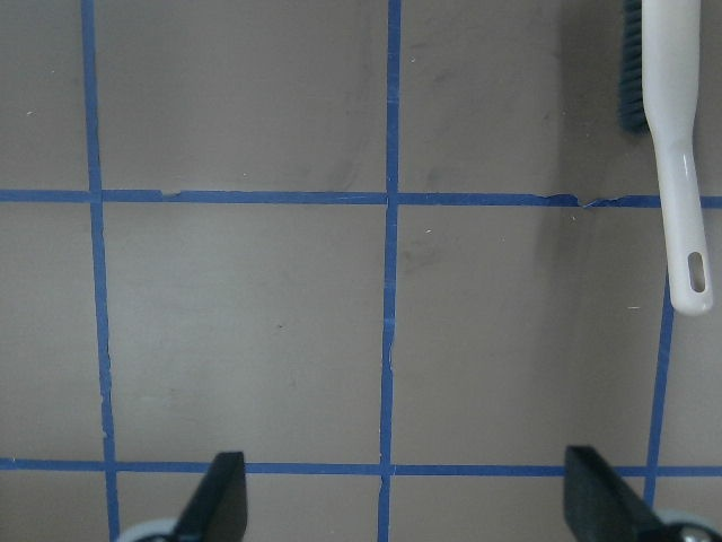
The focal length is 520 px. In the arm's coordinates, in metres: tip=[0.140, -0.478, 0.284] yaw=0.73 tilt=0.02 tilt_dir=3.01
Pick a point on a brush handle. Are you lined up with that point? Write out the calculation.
Brush handle: at (670, 22)
Going straight down, the gripper lands at: (382, 312)
Offset right in the picture ~ 0.201 m
Offset up in the picture ~ 0.212 m
Picture right, in the arm's axes = (cos(yaw), sin(yaw)) = (cos(0.73), sin(0.73)) = (0.745, 0.667)
Picture up, in the arm's axes = (-sin(yaw), cos(yaw)) = (-0.667, 0.745)
Move = offset right * picture right + offset up * picture up = 0.201 * (0.745, 0.667) + 0.212 * (-0.667, 0.745) = (0.008, 0.292) m
Goal = tip + move = (0.140, -0.478) + (0.008, 0.292) = (0.148, -0.186) m
Length of the move = sqrt(0.008**2 + 0.292**2) = 0.292 m
Lined up (within 0.02 m)? 0.292 >= 0.02, so no
